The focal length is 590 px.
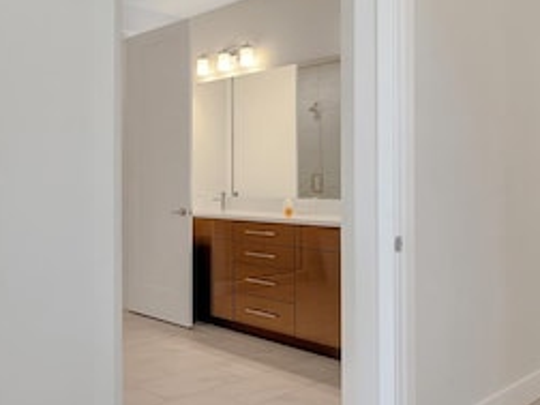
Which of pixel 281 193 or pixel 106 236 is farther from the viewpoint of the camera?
pixel 281 193

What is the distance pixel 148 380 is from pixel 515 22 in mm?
2572

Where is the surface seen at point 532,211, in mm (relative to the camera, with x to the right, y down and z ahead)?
(1225, 25, 3387)

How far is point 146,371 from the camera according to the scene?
11.1 feet

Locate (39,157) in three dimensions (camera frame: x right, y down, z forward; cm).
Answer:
(-82, -16, 198)

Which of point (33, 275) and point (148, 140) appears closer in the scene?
point (33, 275)

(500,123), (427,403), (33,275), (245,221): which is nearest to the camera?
(33,275)

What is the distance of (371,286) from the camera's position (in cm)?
228

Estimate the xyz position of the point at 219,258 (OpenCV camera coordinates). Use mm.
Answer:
(-404, 412, 4517)

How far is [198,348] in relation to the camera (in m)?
3.95

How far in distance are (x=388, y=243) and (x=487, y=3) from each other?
1375 millimetres

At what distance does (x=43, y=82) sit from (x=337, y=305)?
2.36 metres

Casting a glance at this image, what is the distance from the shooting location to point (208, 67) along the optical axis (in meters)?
5.20

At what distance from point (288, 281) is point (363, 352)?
1732 millimetres

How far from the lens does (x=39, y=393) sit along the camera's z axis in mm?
2018

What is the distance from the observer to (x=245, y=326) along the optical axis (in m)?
4.37

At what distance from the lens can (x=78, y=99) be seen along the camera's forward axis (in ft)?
6.88

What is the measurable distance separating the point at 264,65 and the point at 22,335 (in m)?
3.32

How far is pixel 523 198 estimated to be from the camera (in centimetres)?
330

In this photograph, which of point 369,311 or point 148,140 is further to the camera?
point 148,140

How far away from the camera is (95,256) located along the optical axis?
2.18 metres

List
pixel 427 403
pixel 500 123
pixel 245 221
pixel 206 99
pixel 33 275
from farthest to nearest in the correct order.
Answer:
pixel 206 99
pixel 245 221
pixel 500 123
pixel 427 403
pixel 33 275

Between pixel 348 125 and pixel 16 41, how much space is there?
49.0 inches
